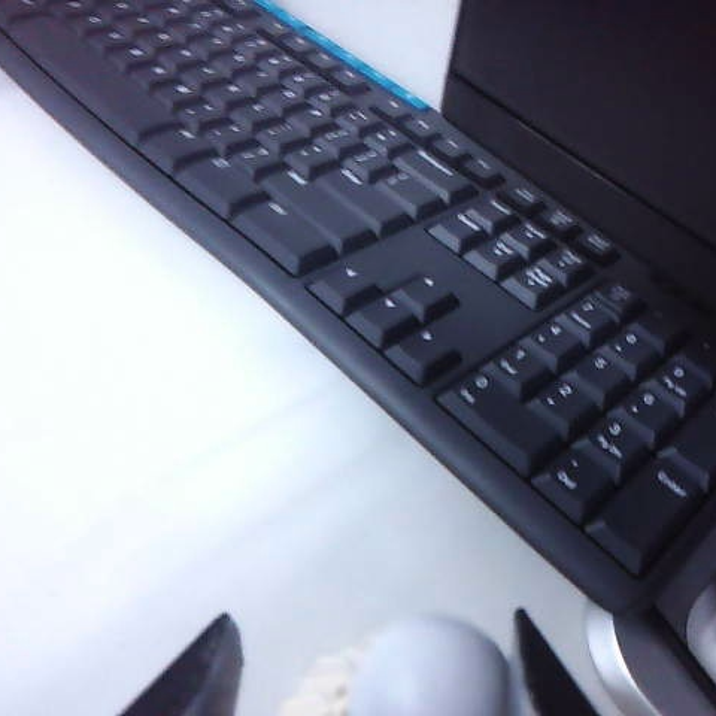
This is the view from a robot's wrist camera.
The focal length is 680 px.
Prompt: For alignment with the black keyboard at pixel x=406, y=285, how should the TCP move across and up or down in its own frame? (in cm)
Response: Move the gripper 0.8cm left and 2.1cm down.

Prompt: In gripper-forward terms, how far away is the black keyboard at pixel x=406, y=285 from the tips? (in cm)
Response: The black keyboard at pixel x=406, y=285 is 15.3cm ahead.

